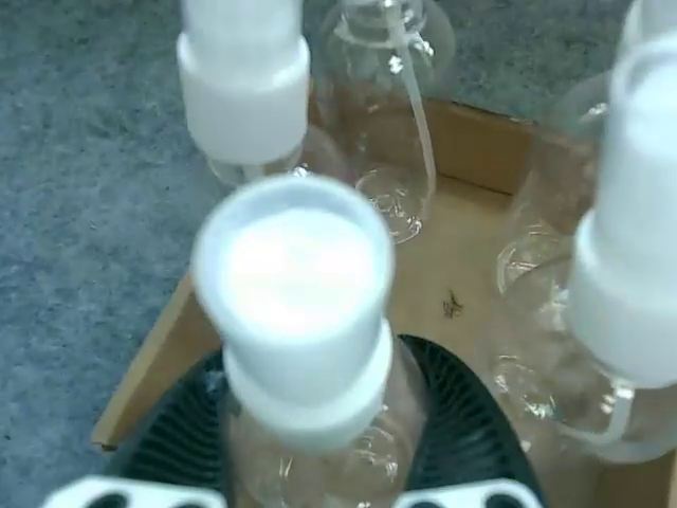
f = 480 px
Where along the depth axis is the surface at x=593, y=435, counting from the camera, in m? 0.09 metres from the camera.
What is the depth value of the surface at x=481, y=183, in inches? Its depth is about 8 inches.
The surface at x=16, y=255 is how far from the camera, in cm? I'd estimate 21 centimetres.
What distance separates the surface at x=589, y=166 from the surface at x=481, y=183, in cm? Just about 9 centimetres.
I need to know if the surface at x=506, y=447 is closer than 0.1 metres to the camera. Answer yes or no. yes
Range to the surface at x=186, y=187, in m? Looks like 0.22 metres.
